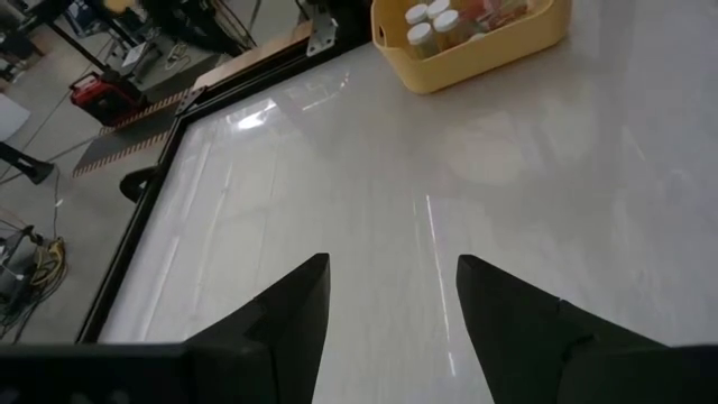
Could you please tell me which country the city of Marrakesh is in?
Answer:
Marrakesh is in Morocco.
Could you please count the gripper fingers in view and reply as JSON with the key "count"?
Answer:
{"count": 2}
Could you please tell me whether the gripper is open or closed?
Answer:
Open
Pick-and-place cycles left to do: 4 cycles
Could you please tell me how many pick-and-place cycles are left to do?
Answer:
4 cycles
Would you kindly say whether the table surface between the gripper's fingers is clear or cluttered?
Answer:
Clear
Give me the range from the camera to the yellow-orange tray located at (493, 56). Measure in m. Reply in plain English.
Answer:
In this image, the depth of the yellow-orange tray located at (493, 56) is roughly 0.376 metres.
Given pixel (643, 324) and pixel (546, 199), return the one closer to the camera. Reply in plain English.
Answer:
Of pixel (643, 324) and pixel (546, 199), the lower depth value goes to pixel (643, 324).
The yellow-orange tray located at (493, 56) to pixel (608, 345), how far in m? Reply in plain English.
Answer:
The distance separating the yellow-orange tray located at (493, 56) and pixel (608, 345) is roughly 0.377 metres.
